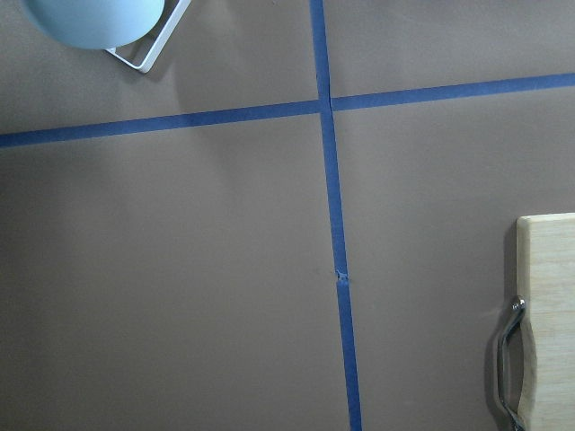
what depth is the surface at [257, 229] at
A rough figure will do. -> approximately 33 centimeters
What's the depth of the surface at [472, 176] in this frame? A rough figure will do. -> approximately 32 centimeters
Can you tell how far the surface at [66, 361] is from the camera? A rough figure will do. -> approximately 34 centimeters
The surface at [473, 342]: more than 76 centimeters from the lens or not? Write 1 for yes and 0 for no. -> 0
Give me the depth of the surface at [485, 128]. A rough figure will do. -> approximately 32 centimeters
Let me know the depth of the surface at [570, 95]. A rough figure will do. -> approximately 32 centimeters
the depth at the surface at [482, 277]? A rough figure will do. -> approximately 33 centimeters
